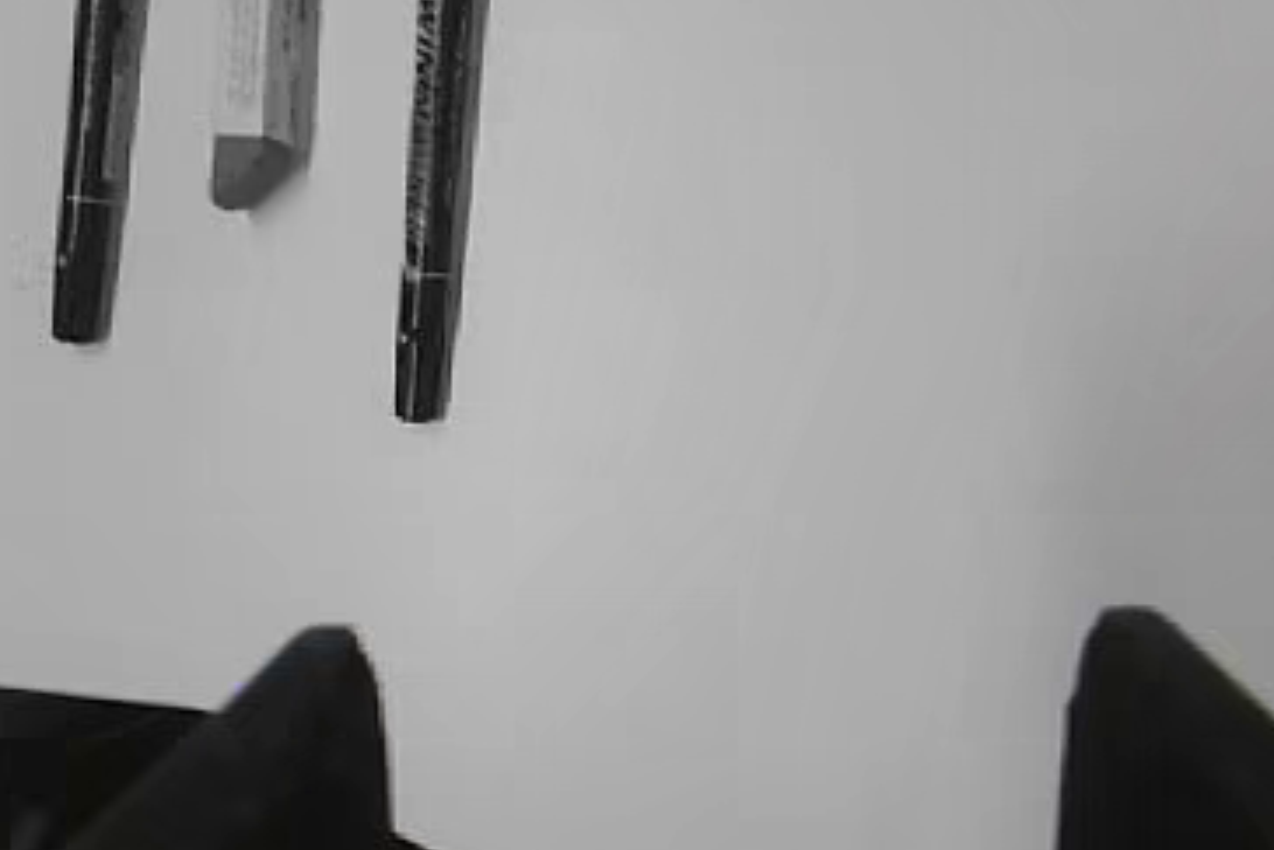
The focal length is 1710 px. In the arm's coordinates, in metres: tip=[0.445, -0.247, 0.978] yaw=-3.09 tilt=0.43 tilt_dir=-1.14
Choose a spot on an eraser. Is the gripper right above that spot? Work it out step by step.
Eraser: at (267, 40)
Going straight down, the gripper lands at: (884, 497)
Offset right in the image ≈ -0.112 m
Offset up in the image ≈ 0.085 m
Image right, in the arm's axes = (cos(yaw), sin(yaw)) = (cos(-3.09), sin(-3.09)) = (-0.999, -0.052)
Image up, in the arm's axes = (-sin(yaw), cos(yaw)) = (0.052, -0.999)
Move = offset right × image right + offset up × image up = -0.112 × (-0.999, -0.052) + 0.085 × (0.052, -0.999) = (0.116, -0.079) m
Target = tip + move = (0.445, -0.247) + (0.116, -0.079) = (0.561, -0.326) m
Length of the move = √(0.116² + (-0.079)²) = 0.140 m
Lined up (within 0.02 m)? 0.140 ≥ 0.02, so no
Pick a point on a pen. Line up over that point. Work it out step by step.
Pen: at (96, 222)
Going straight down, the gripper lands at: (884, 497)
Offset right in the image ≈ -0.149 m
Offset up in the image ≈ 0.053 m
Image right, in the arm's axes = (cos(yaw), sin(yaw)) = (cos(-3.09), sin(-3.09)) = (-0.999, -0.052)
Image up, in the arm's axes = (-sin(yaw), cos(yaw)) = (0.052, -0.999)
Move = offset right × image right + offset up × image up = -0.149 × (-0.999, -0.052) + 0.053 × (0.052, -0.999) = (0.152, -0.045) m
Target = tip + move = (0.445, -0.247) + (0.152, -0.045) = (0.597, -0.292) m
Length of the move = √(0.152² + (-0.045)²) = 0.159 m
Lined up before the move (within 0.02 m)? 0.159 ≥ 0.02, so no
